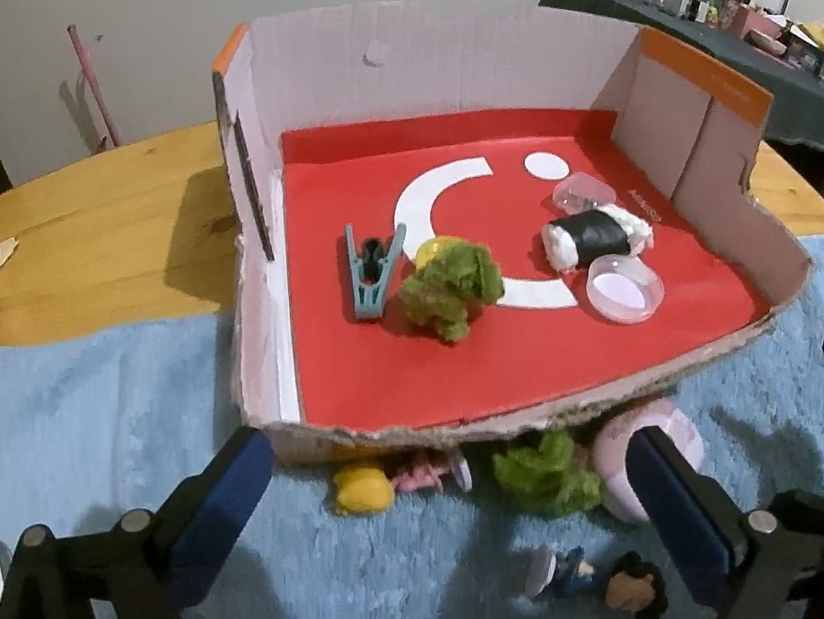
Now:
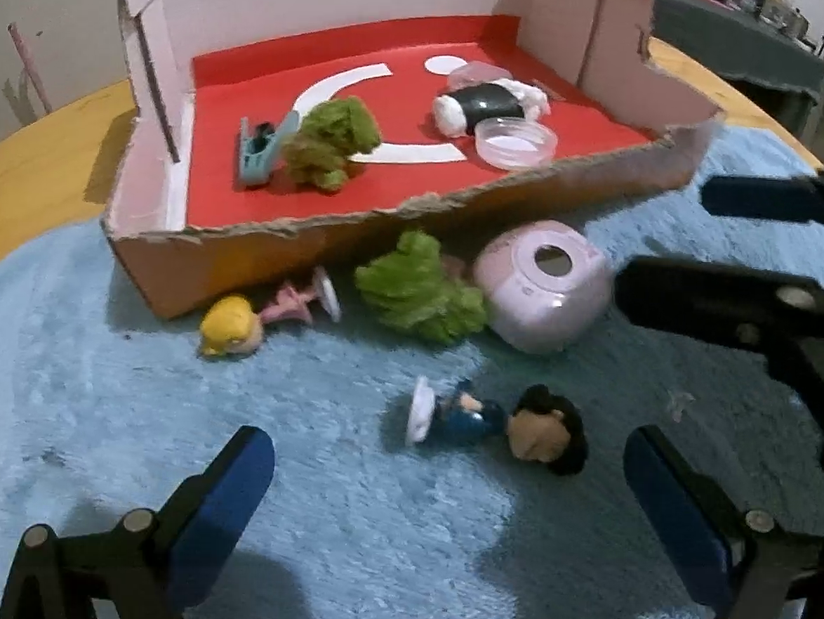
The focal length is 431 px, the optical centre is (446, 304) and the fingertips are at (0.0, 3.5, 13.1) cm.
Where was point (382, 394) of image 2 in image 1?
[503, 556]
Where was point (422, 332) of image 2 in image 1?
[545, 510]
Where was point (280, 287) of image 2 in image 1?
[415, 461]
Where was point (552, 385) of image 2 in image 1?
[643, 551]
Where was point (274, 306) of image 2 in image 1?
[410, 479]
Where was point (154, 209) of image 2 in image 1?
[266, 346]
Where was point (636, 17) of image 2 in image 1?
[742, 146]
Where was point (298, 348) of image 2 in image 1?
[427, 509]
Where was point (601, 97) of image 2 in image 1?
[695, 219]
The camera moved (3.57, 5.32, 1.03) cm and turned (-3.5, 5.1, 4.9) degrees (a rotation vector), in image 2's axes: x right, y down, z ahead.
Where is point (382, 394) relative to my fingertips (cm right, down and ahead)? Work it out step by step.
Match in image 1: (503, 556)
Lens distortion: too large to triangulate
Estimated depth ≈ 13.2 cm
Right of the camera = (x − centre x) × depth ÷ focal length = (382 − 446) × 13.2 ÷ 431 = -2.0 cm
Down from the camera = (y − centre y) × depth ÷ focal length = (394 − 304) × 13.2 ÷ 431 = 2.8 cm
Offset = (right, down, depth) − fingertips = (-2.0, 2.8, 13.2) − (0.0, 3.5, 13.1) = (-2.0, -0.7, 0.1) cm
Would closing now pinch that exact spot? maybe
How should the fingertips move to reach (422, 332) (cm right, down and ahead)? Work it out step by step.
Match in image 1: (545, 510)
Lens distortion: too large to triangulate
Estimated depth ≈ 13.6 cm
Right of the camera = (x − centre x) × depth ÷ focal length = (422 − 446) × 13.6 ÷ 431 = -0.8 cm
Down from the camera = (y − centre y) × depth ÷ focal length = (332 − 304) × 13.6 ÷ 431 = 0.9 cm
Offset = (right, down, depth) − fingertips = (-0.8, 0.9, 13.6) − (0.0, 3.5, 13.1) = (-0.8, -2.6, 0.5) cm
Would closing now pinch that exact spot? no
